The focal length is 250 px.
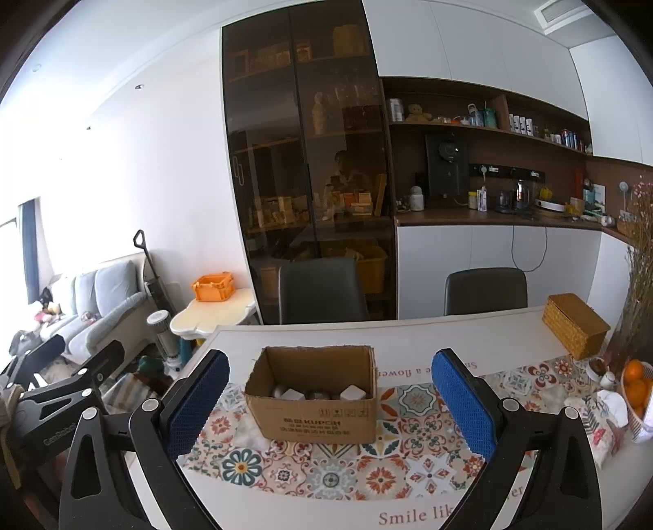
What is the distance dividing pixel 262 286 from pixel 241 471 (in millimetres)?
1226

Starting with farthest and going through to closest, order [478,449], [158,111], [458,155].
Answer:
1. [158,111]
2. [458,155]
3. [478,449]

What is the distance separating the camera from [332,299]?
3.751ft

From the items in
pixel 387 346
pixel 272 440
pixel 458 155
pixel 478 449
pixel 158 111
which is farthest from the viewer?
pixel 158 111

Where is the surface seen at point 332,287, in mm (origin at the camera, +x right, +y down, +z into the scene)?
(8, 29, 1142)

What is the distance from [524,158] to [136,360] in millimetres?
3430

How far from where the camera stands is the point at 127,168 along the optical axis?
1578 mm

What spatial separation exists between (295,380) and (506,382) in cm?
53.0

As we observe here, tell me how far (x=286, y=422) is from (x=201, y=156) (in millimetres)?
1846

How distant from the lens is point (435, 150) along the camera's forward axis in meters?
1.26

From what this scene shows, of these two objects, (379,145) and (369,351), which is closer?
(369,351)

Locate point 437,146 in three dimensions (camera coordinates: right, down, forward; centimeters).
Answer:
(64.0, -80.3, 124.8)

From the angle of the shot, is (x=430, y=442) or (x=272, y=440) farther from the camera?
(x=272, y=440)

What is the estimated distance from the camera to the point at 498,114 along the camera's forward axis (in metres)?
1.03

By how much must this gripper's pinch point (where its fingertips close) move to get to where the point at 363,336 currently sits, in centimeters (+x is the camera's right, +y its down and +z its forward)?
(10.4, 13.8, 64.7)

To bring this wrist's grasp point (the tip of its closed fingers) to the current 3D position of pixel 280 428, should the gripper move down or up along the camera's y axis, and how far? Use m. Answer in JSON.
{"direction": "down", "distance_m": 0.248}

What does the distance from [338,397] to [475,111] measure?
163.3 centimetres

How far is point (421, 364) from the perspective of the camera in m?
0.62

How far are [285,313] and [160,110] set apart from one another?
1999 millimetres

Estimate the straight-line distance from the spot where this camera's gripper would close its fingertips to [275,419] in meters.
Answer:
0.37

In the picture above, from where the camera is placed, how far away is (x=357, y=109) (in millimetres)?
1049

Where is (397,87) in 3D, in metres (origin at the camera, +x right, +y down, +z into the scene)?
(0.374, -1.079, 1.064)

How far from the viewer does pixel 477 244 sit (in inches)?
43.48

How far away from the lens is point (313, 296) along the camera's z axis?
1148 millimetres

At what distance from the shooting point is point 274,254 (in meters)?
1.44

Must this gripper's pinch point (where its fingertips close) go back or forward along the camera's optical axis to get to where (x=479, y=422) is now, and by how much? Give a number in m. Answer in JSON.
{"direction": "back", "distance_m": 0.062}

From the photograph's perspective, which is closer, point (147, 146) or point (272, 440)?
point (272, 440)
